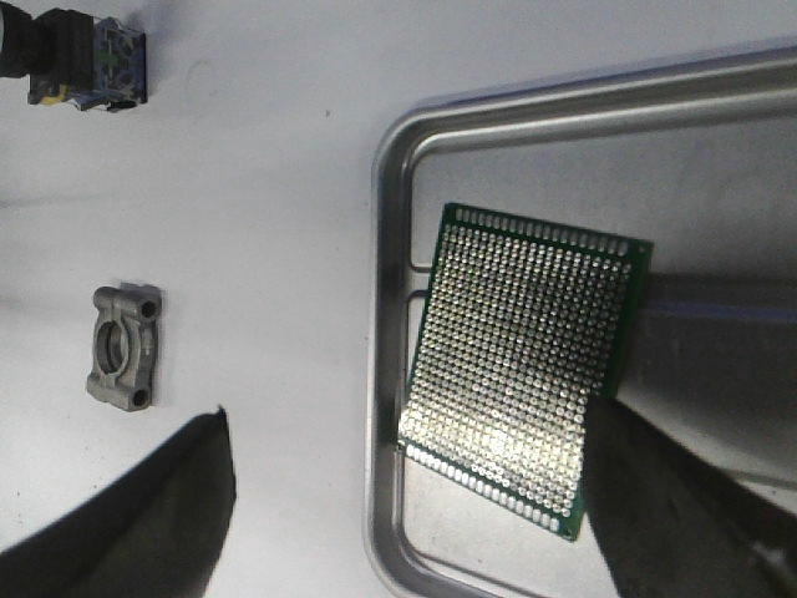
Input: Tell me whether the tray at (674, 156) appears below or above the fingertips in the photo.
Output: In the photo, the tray at (674, 156) is above the fingertips.
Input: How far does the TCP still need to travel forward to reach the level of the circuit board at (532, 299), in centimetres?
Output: Something like 5.8cm.
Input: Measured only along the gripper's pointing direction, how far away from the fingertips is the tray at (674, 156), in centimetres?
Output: 5.2cm more.
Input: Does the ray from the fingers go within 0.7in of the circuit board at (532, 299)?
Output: no
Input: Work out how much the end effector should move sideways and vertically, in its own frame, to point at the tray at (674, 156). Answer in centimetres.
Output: You'd move 6.4cm to the right and 4.8cm up.
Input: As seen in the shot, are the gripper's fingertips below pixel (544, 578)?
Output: No.
